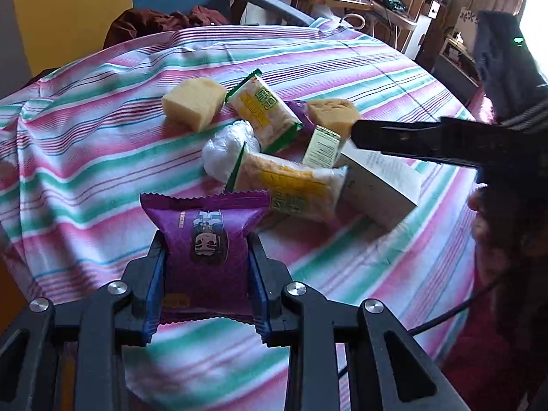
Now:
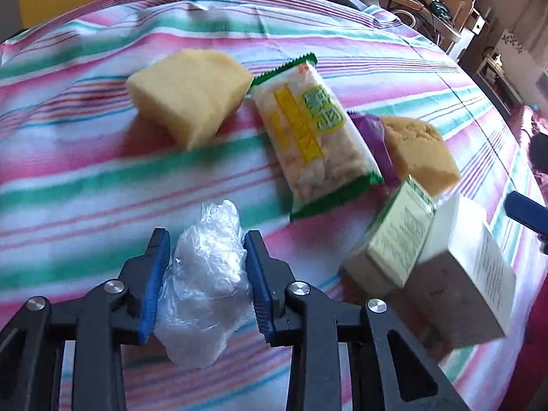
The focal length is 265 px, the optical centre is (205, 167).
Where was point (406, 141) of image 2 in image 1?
[324, 111]
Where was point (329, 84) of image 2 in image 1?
[274, 87]
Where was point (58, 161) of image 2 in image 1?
[127, 144]
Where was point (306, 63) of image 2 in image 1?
[255, 75]
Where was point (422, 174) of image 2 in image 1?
[334, 125]
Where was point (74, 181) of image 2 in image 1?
[139, 152]
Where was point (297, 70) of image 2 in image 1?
[251, 81]
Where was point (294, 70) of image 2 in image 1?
[249, 81]
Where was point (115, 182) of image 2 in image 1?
[162, 150]
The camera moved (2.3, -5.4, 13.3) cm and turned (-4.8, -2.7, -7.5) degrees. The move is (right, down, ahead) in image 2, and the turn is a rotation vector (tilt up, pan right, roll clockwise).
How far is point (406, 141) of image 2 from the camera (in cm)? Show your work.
Same point in image 1: (324, 111)
Lens distortion: too large to triangulate
Estimated depth ~ 15.3 cm
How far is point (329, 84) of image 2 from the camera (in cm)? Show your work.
Same point in image 1: (274, 87)
Lens distortion: too large to triangulate
Estimated depth ~ 21.8 cm
